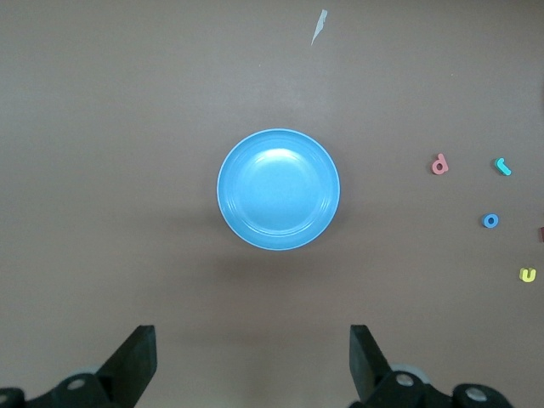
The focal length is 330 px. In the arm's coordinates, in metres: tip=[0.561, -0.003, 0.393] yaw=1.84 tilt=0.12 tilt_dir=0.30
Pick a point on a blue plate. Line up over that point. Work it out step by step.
Blue plate: at (278, 183)
Spot straight below the gripper: (267, 195)
Gap right in the image ≈ 0.018 m
Gap up in the image ≈ 0.022 m
Image right, in the arm's axes = (cos(yaw), sin(yaw)) = (cos(1.84), sin(1.84)) = (-0.266, 0.964)
Image up, in the arm's axes = (-sin(yaw), cos(yaw)) = (-0.964, -0.266)
Move = gap right · image right + gap up · image up = 0.018 · (-0.266, 0.964) + 0.022 · (-0.964, -0.266) = (-0.026, 0.011) m
Target = tip + move = (0.561, -0.003) + (-0.026, 0.011) = (0.535, 0.008) m
Length of the move = √((-0.026)² + 0.011²) = 0.028 m
Already lined up (within 0.02 m)? 0.028 ≥ 0.02, so no
